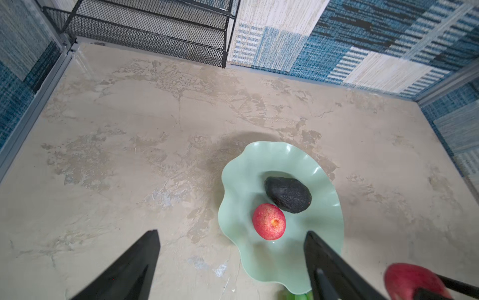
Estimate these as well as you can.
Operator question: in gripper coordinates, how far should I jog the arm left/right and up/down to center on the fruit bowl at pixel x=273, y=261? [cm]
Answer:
It's 7.1 cm to the right and 19.2 cm down.
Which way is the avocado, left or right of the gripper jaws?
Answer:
Pretty sure it's right.
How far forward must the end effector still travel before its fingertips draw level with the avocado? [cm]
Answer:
Still 17.6 cm.
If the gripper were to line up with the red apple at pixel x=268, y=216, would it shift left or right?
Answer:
Right, that's it.
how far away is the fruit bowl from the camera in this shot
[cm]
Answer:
It's roughly 27.2 cm from the lens.
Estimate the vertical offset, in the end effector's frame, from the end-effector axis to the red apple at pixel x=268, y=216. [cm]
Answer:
The gripper's vertical error to the red apple at pixel x=268, y=216, expressed in its own frame, is 13.8 cm down.
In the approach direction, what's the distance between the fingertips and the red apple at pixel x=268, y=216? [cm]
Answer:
I'd say 14.0 cm.
